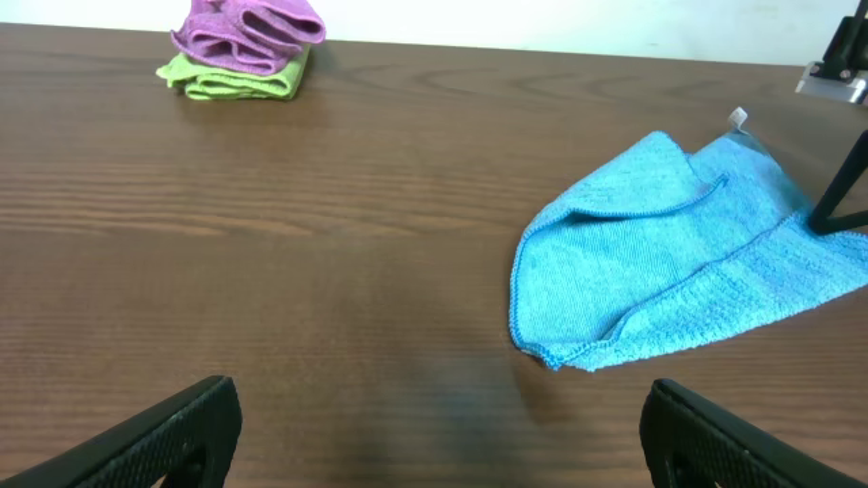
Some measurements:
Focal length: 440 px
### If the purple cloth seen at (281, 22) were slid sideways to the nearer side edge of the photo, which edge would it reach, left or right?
left

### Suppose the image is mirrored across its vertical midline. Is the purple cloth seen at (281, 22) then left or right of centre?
right

